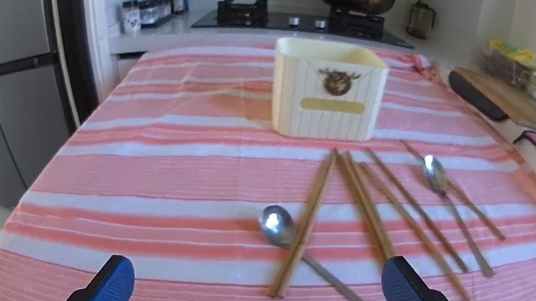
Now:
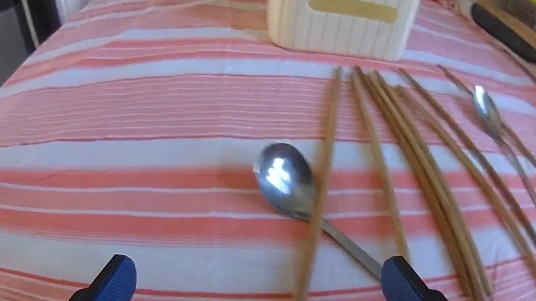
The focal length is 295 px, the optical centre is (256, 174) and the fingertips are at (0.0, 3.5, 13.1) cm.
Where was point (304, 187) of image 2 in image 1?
[289, 230]
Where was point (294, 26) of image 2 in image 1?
[289, 121]
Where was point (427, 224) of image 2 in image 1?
[368, 253]
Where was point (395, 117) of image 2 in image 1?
[355, 185]
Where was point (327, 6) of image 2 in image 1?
[312, 106]
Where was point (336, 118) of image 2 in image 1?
[315, 188]
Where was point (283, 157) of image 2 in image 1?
[277, 213]
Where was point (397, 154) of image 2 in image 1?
[354, 210]
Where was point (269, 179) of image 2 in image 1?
[267, 226]
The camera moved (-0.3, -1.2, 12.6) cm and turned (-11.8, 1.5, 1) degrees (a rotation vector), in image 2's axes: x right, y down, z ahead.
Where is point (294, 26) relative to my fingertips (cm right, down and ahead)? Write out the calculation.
Match in image 1: (289, 121)
Lens distortion: too large to triangulate
Estimated depth: about 27.3 cm
Right of the camera: about 3.9 cm
Down from the camera: about -15.2 cm
Offset = (right, down, depth) - fingertips = (3.9, -15.2, 27.3) - (0.0, 3.5, 13.1) = (3.9, -18.7, 14.2) cm
Would closing now pinch that exact spot? no
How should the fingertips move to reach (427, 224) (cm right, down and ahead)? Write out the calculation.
Match in image 1: (368, 253)
Lens distortion: too large to triangulate
Estimated depth: about 16.3 cm
Right of the camera: about 10.9 cm
Down from the camera: about 3.2 cm
Offset = (right, down, depth) - fingertips = (10.9, 3.2, 16.3) - (0.0, 3.5, 13.1) = (10.9, -0.3, 3.2) cm
Would closing now pinch that exact spot? no
